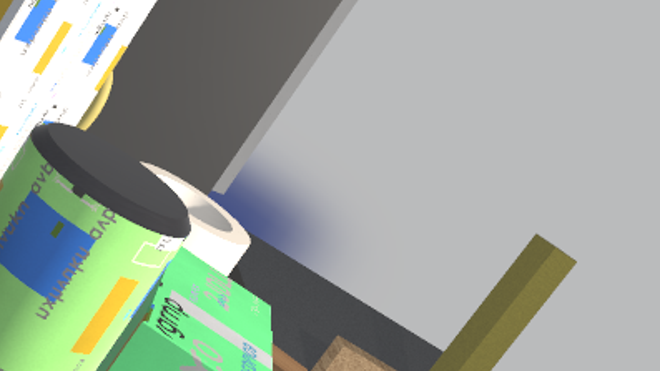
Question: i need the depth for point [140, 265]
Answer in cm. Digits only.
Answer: 27.4

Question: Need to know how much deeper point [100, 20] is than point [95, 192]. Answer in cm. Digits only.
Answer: 11.9

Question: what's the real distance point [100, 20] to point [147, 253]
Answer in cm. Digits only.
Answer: 15.1

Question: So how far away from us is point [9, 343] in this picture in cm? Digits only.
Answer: 26.4

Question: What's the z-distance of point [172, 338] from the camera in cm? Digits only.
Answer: 32.7

